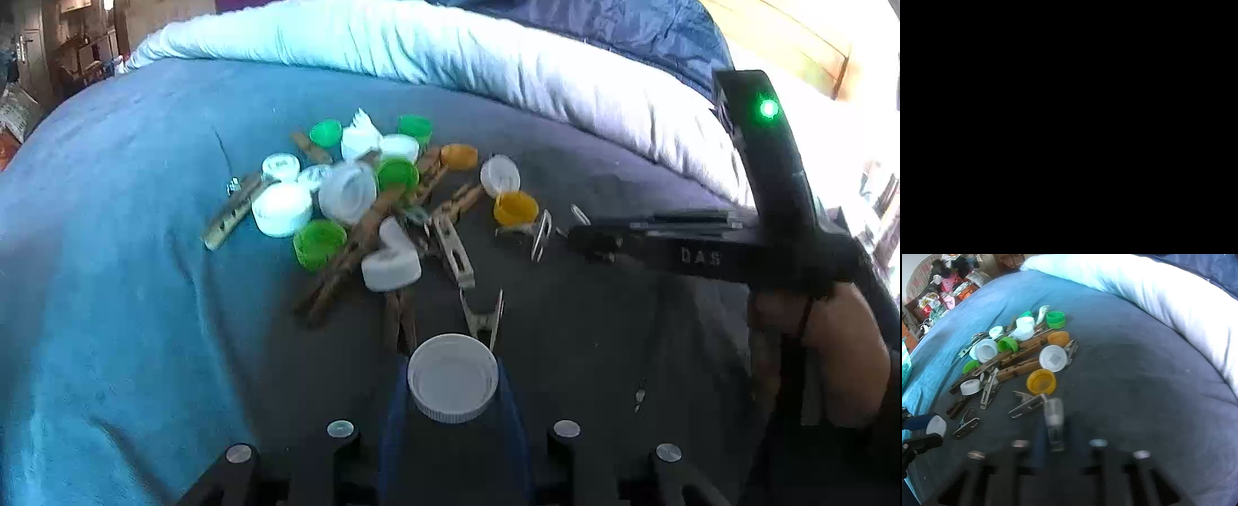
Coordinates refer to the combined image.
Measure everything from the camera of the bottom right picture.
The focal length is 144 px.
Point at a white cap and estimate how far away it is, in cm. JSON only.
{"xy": [1053, 359], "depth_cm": 15.9}
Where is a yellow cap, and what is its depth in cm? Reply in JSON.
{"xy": [1041, 381], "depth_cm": 15.3}
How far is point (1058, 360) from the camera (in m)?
0.16
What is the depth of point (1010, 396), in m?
0.15
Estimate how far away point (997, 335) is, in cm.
23.9
